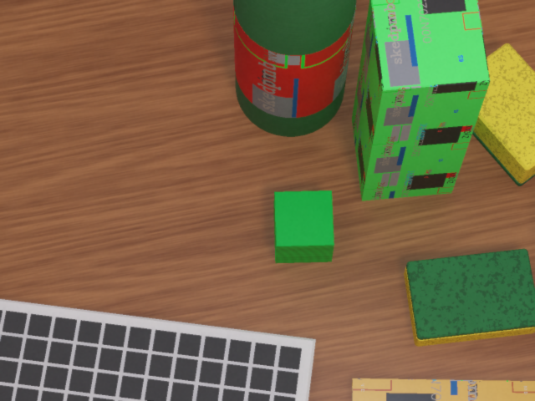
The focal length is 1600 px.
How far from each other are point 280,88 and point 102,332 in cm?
22.8

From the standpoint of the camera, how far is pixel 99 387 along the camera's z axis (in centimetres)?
119.1

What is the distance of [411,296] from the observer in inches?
47.51

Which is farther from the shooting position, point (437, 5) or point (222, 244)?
point (222, 244)

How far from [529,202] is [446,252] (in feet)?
0.258

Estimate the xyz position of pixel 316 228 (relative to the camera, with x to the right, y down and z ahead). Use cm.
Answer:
(3.7, 2.1, 120.6)

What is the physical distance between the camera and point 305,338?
1.209 meters

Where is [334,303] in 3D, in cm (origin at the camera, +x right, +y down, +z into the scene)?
(5.2, 7.9, 123.2)

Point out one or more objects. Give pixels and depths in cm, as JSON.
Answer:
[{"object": "sponge", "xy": [471, 296], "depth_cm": 120.6}, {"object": "box", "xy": [417, 95], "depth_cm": 106.6}]

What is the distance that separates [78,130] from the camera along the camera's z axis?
4.191 ft

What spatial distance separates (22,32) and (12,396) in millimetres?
304

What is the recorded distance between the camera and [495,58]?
4.127 ft

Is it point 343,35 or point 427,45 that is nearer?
point 427,45

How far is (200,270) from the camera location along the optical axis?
4.067 feet

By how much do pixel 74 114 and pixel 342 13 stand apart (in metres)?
0.282

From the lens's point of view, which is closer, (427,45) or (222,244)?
(427,45)

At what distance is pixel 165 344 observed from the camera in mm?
1202

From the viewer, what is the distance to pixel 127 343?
1.205 meters
